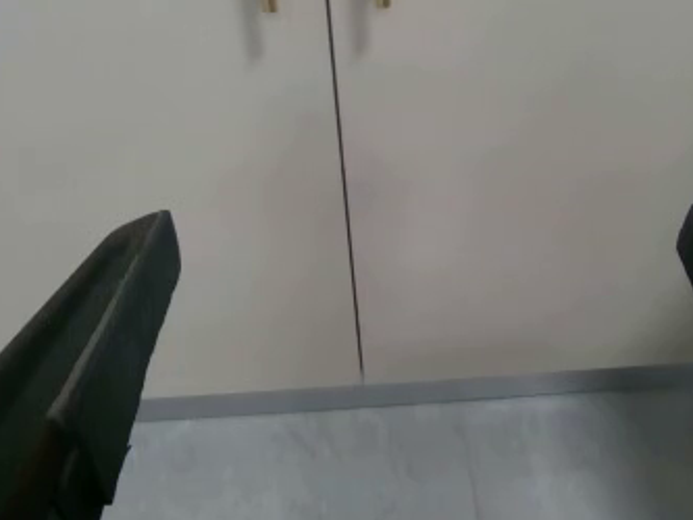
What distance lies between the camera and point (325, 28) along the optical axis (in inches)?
21.17

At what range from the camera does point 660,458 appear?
0.82 m

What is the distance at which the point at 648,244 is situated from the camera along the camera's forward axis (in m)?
0.68

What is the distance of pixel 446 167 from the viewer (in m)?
0.62

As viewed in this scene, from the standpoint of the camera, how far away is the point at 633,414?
87.1 centimetres

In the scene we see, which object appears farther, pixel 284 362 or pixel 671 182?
pixel 284 362

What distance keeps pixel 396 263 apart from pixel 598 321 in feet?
0.81

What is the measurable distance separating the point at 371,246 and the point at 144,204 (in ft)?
0.71

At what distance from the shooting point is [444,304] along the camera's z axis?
732 mm

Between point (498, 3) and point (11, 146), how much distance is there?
424mm

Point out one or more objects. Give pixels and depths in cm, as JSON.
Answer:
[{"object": "cabinet doors", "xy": [554, 127], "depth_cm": 59.5}]

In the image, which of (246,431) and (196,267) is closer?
(196,267)

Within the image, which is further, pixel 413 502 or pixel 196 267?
pixel 413 502

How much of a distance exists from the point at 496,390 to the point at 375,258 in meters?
0.32

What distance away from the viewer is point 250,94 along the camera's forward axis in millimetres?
573

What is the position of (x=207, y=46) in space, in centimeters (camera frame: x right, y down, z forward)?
(-11.0, -16.8, 54.5)

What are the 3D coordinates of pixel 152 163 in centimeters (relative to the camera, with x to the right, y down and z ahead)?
(-17.1, -8.5, 61.1)

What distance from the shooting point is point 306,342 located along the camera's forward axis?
76.2 centimetres
